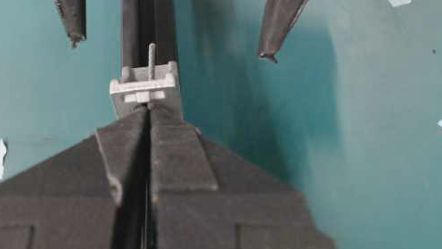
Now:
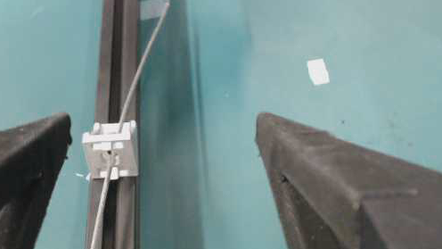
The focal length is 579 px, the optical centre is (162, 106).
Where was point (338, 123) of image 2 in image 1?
[427, 53]
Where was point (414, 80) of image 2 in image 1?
out of view
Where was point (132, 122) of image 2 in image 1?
[173, 63]
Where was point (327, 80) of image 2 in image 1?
[408, 1]
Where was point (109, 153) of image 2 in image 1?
[146, 105]
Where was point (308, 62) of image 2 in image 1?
out of view
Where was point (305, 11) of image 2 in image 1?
out of view
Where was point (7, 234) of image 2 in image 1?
on the gripper
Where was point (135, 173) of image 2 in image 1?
hidden
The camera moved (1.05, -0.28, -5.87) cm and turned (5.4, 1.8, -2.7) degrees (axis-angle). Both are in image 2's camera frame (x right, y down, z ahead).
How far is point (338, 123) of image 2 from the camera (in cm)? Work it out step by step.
In image 1: (427, 53)
Lens distortion: small
Without the rotation = (427, 53) rotated by (-5.4, -1.8, 2.7) degrees = (405, 120)
Parallax in x = 405 - 338 = 67 px
Pixels from centre = 405 - 162 = 243 px
Depth = (focal length × move right - pixels from centre × move ahead) / parallax = (579 × 1.05 - 243 × (-5.87)) / 67 = (607.95 - (-1426.41)) / 67 = 2034.36 / 67 = 30.4 cm
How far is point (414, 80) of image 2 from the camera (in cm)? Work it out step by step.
In image 1: out of view, so can't triangulate
Estimated depth ≈ 31.6 cm
